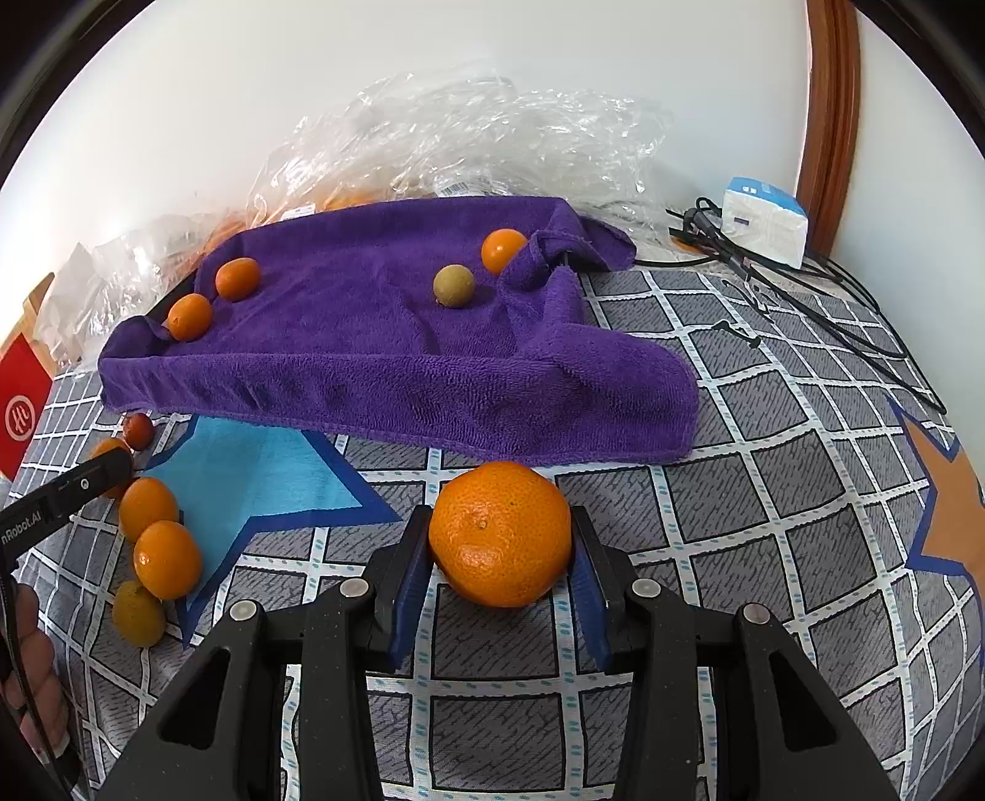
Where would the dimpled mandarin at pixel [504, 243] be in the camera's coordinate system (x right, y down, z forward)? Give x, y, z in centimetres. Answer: (0.3, -10.6, 21.1)
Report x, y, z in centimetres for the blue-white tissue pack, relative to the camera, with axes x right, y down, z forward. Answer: (24.4, -18.4, 25.1)
